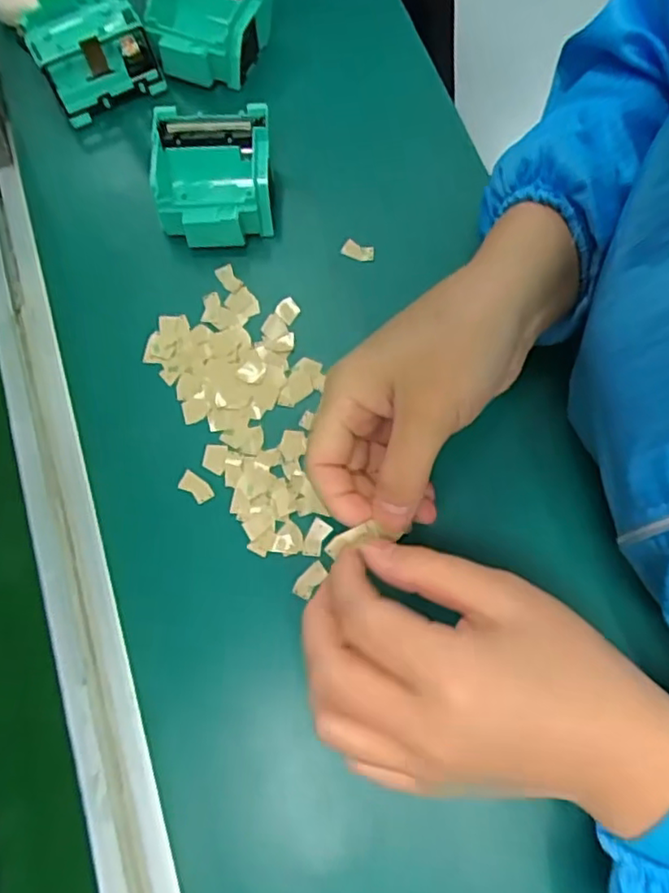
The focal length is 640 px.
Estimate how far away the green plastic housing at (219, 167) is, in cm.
40.0
